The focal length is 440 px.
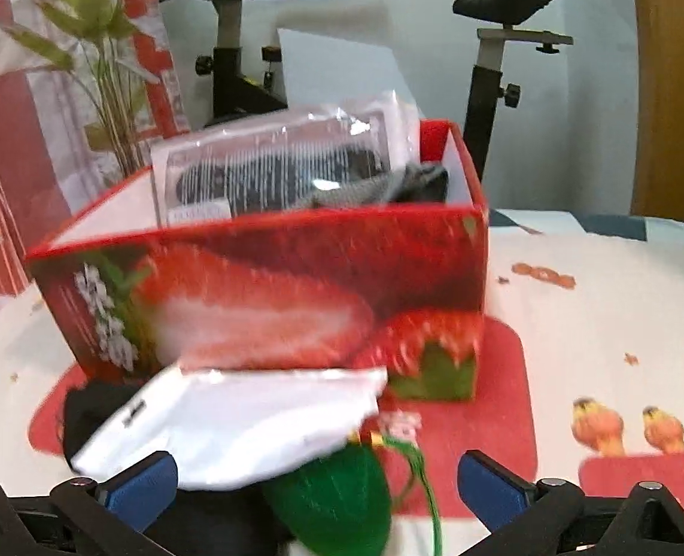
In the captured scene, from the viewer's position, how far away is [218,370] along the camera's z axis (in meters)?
0.319

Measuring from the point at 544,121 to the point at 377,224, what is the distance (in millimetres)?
1273

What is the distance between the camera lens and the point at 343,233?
9.68 inches

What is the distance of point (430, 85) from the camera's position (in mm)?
1286

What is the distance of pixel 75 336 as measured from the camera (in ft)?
1.089

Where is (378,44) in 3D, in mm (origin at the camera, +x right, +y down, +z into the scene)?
(119, -729, 1253)

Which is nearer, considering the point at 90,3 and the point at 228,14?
the point at 90,3

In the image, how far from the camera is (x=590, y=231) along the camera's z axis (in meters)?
0.509

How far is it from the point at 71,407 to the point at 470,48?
4.475ft

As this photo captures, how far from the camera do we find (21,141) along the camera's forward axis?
0.587m

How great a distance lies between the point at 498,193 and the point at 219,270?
1305 mm

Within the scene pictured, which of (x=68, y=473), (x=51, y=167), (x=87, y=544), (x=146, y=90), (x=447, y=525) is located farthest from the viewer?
(x=146, y=90)

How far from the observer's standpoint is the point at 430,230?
0.236 metres

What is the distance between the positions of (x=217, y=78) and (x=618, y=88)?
101.5 centimetres

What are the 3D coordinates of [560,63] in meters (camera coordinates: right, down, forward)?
(0.663, -0.678, 1.142)

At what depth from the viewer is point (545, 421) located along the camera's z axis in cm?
27.1

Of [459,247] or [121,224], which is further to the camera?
[121,224]
